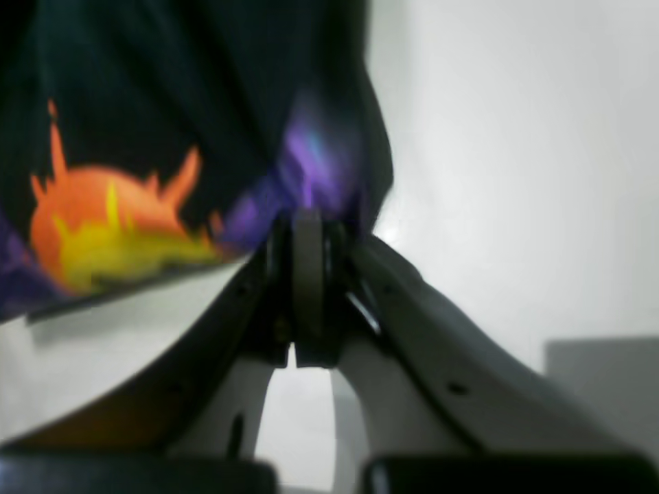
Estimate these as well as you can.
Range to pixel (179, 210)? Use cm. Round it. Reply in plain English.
The estimated depth of pixel (179, 210) from the camera is 16 centimetres.
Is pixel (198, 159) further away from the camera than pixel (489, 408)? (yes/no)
yes
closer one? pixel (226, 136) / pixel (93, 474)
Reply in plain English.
Of pixel (226, 136) and pixel (93, 474), the shallower in depth is pixel (93, 474).
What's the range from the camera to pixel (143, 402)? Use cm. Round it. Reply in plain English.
The camera depth at pixel (143, 402) is 5 centimetres.
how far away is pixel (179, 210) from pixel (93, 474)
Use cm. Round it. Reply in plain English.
Pixel (93, 474) and pixel (179, 210) sit about 13 centimetres from each other.
